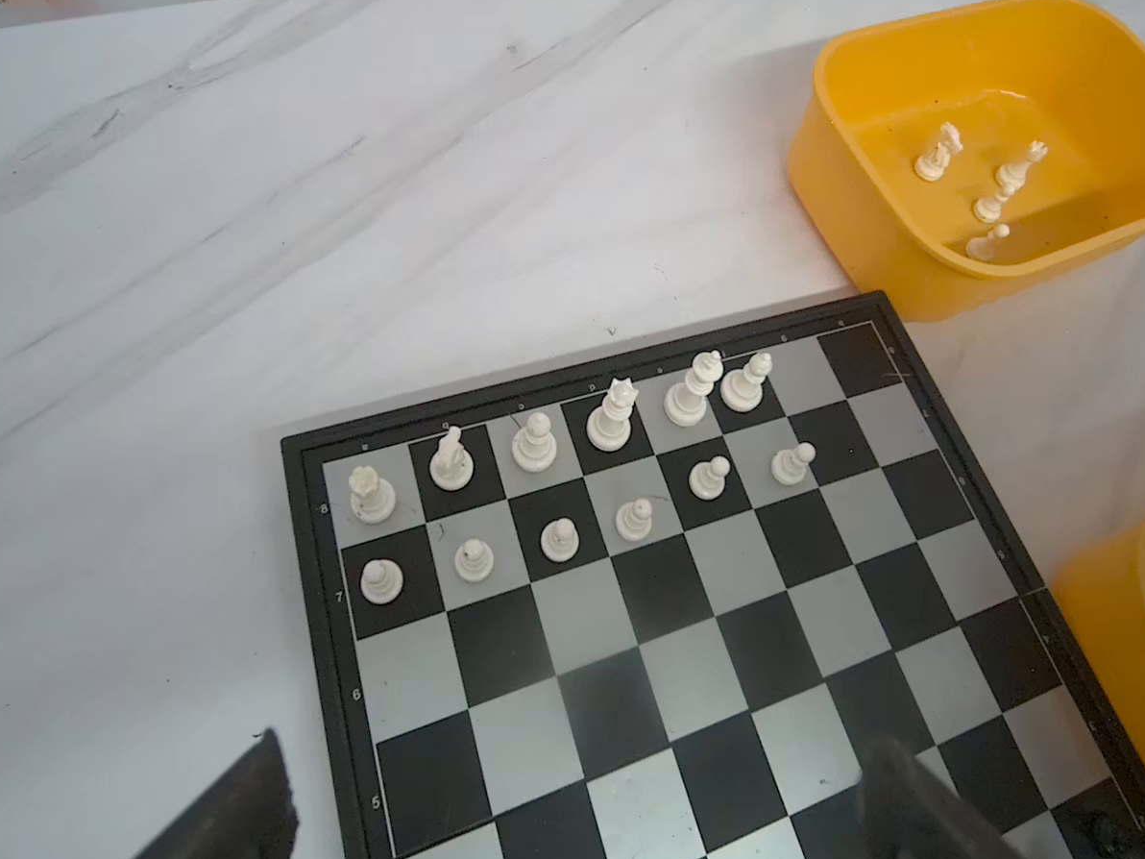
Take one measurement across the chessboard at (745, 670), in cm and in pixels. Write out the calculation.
Actual span ≈ 31.9 cm
Edges: (328, 738), (1062, 620)
Apparent span = √((1062 - 328)² + (738 - 620)²) = 743 px
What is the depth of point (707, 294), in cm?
36.8
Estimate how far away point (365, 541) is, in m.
0.268
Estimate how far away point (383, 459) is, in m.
0.283
